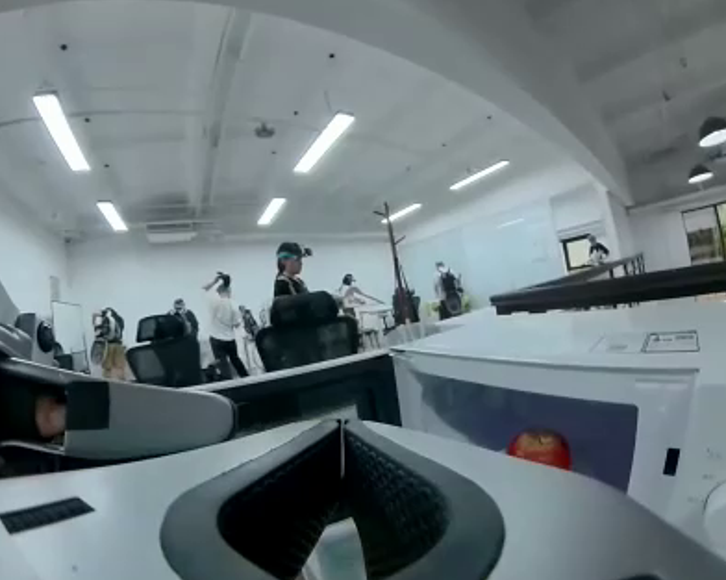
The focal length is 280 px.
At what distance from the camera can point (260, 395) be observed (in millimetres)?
321

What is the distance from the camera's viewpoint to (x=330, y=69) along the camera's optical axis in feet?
8.220

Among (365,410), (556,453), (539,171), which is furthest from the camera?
(539,171)

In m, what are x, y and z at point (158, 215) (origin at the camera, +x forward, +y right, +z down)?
(4.387, -3.801, -1.373)

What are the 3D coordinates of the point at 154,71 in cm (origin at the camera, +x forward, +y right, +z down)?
(180.4, -192.3, -203.8)

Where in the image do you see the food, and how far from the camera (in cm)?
(539, 449), 28.3 cm

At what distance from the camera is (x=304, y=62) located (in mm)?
2349

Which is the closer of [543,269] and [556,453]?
[556,453]

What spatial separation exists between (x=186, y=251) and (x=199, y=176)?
162.2cm

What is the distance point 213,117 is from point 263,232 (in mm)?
2806

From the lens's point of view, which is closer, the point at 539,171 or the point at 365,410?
the point at 365,410

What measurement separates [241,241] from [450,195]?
14.009 feet

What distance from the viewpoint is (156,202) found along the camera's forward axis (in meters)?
4.119

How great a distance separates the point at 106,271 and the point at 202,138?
10.865 feet

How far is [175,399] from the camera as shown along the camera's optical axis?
0.092m

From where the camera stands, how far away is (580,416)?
1.306 feet

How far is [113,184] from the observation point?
3.194 m

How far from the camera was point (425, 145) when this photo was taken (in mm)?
4150
